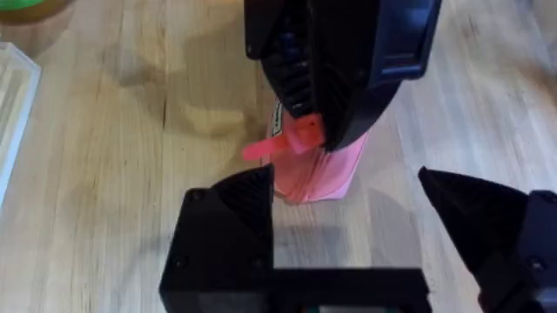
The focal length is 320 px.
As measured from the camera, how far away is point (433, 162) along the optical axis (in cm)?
30.5

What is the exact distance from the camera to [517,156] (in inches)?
12.21

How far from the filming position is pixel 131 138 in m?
0.304

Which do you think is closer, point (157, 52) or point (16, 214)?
point (16, 214)

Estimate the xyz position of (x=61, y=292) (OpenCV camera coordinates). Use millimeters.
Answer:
(-176, 109, 259)

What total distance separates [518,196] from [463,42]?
0.817ft

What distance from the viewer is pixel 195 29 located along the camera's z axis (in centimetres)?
34.8

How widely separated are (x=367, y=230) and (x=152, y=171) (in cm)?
20.4

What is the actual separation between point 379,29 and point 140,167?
9.95 inches

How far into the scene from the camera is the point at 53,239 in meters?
0.272

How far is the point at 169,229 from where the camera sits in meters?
0.278

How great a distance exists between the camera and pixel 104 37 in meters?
0.340

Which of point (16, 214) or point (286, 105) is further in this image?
point (16, 214)

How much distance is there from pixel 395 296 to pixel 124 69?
0.330m

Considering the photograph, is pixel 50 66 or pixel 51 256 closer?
pixel 51 256

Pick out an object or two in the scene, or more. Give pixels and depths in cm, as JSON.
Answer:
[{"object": "bag", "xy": [318, 175], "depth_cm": 22.8}, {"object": "pale tray", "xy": [13, 114], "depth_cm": 29.8}]

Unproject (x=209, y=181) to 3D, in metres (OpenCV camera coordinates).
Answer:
(-0.062, 0.020, 0.294)

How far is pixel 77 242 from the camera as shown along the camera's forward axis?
272 mm
